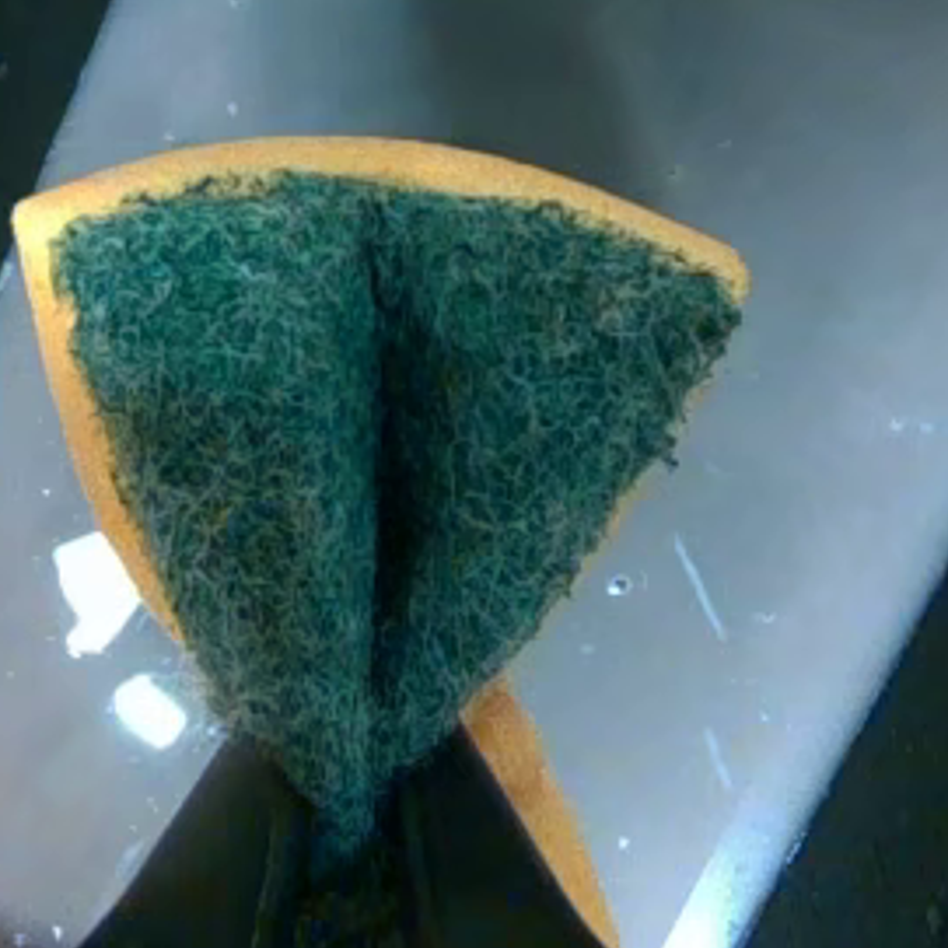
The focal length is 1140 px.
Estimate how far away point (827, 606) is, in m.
0.197
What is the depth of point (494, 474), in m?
0.078
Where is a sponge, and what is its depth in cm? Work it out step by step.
Pixel: (383, 334)
Edges: (273, 752), (404, 144)
Apparent size = sqrt((404 - 273)^2 + (752 - 144)^2) = 622 px
Physical size ≈ 4.4 cm
Depth = focal length * physical size / apparent size = 1140 * 4.4 / 622 = 8.1 cm
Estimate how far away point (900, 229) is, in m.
0.188
